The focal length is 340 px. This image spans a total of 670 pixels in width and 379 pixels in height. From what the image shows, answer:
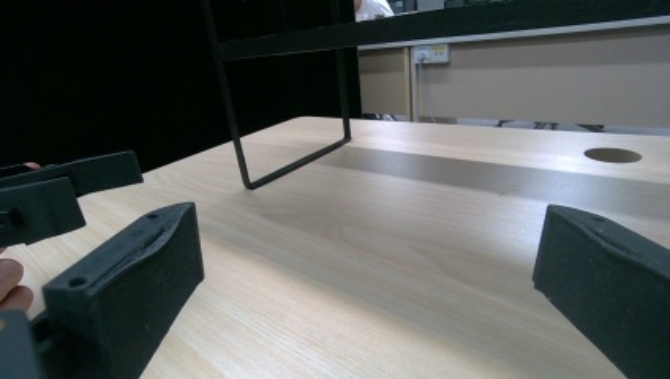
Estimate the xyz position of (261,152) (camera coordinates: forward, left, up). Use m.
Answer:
(0.530, 0.111, 0.060)

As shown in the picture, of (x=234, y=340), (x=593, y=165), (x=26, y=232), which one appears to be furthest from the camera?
(x=593, y=165)

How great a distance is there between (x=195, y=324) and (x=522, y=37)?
63.71 inches

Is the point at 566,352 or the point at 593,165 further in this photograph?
the point at 593,165

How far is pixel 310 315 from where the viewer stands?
210 millimetres

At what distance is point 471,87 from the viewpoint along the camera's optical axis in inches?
62.76

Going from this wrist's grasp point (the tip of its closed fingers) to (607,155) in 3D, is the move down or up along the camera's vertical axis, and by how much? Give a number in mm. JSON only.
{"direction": "up", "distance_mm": 48}

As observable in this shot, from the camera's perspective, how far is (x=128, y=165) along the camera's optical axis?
0.780 feet

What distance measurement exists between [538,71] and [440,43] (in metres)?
0.433

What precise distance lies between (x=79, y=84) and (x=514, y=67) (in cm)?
161.1

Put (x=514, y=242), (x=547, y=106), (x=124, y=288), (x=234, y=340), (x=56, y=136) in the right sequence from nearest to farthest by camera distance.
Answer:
(x=124, y=288) → (x=234, y=340) → (x=514, y=242) → (x=56, y=136) → (x=547, y=106)

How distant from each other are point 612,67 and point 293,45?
147.3cm

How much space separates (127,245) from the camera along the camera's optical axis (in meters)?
0.070

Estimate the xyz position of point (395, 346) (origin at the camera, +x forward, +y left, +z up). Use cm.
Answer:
(18.2, -3.3, -8.3)

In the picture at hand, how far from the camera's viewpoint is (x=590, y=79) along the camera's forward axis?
1.303 metres

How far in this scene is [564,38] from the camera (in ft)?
4.273

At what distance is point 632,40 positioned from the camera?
3.902 ft

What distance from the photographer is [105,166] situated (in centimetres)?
23.2

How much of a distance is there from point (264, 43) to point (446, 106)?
1567mm

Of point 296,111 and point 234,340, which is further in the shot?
point 296,111

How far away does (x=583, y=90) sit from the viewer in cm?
132.8

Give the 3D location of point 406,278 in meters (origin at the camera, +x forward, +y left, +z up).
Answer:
(0.231, -0.049, -0.059)

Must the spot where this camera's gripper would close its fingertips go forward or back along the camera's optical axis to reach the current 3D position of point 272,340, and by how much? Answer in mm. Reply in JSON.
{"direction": "forward", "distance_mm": 82}

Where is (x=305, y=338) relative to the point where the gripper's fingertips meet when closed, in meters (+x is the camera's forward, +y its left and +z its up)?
(0.081, 0.025, -0.075)

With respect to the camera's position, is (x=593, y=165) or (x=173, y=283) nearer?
(x=173, y=283)

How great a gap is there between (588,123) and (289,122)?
129.8 cm

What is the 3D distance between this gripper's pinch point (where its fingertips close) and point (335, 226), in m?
0.190
